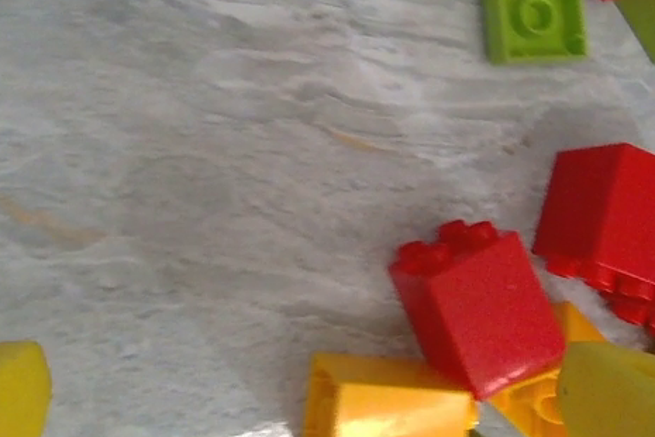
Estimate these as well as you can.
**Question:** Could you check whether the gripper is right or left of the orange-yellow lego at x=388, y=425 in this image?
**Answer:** Left.

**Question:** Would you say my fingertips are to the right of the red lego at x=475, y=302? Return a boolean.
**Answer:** False

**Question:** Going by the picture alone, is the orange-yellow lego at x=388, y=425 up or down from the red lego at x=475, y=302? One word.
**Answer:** Down.

